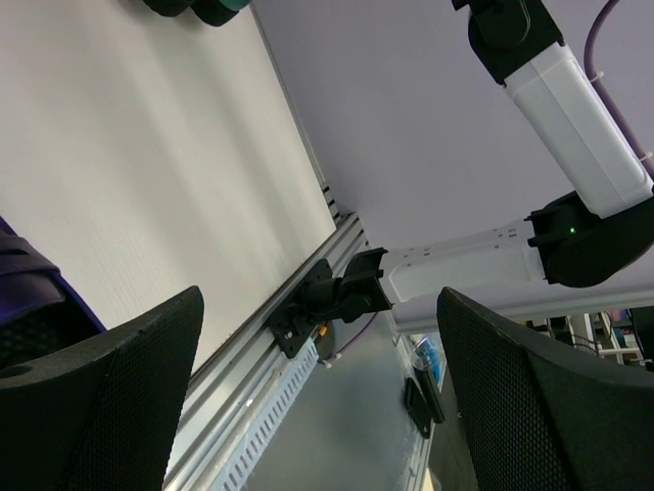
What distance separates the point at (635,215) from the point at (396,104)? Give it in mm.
483
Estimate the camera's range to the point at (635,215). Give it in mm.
374
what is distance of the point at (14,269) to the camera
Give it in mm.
228
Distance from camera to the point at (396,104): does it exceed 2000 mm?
No.
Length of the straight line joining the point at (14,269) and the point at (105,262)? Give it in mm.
138
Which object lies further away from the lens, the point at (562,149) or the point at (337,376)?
point at (337,376)
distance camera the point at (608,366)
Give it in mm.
78
